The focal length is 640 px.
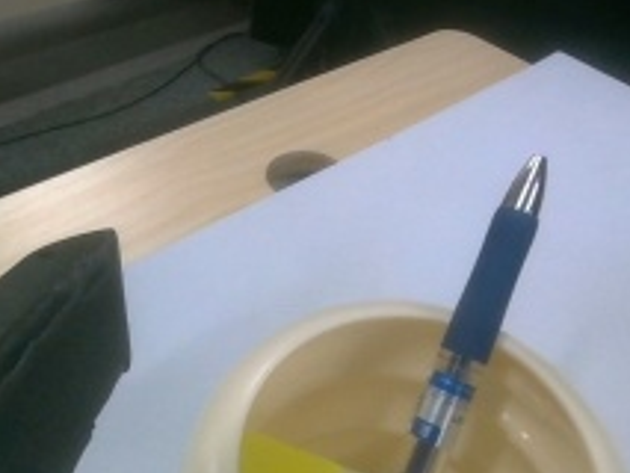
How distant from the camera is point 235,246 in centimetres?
31.5

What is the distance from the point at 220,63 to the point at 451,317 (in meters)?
1.737

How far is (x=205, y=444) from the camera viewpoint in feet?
0.459

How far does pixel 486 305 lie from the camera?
156 mm

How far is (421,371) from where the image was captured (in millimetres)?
181

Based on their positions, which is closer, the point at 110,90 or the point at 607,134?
the point at 607,134

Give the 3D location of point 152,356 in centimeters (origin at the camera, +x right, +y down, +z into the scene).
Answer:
(-6.6, 4.9, 26.6)

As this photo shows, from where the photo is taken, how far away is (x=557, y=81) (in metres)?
0.465

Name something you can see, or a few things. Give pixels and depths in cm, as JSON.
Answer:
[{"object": "pen", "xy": [477, 303], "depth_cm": 15.6}, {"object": "holder", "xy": [217, 447], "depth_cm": 13.8}]

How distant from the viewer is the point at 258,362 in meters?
0.154

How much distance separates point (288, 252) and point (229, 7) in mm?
1898

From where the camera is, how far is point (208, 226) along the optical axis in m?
0.323

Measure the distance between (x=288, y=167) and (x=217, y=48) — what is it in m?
1.557

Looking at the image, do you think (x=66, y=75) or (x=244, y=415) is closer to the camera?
(x=244, y=415)

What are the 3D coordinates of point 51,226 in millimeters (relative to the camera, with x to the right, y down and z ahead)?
(-140, -6, 345)

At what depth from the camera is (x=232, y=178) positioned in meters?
0.387

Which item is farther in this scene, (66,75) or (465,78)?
(66,75)

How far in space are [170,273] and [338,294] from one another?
0.256 feet
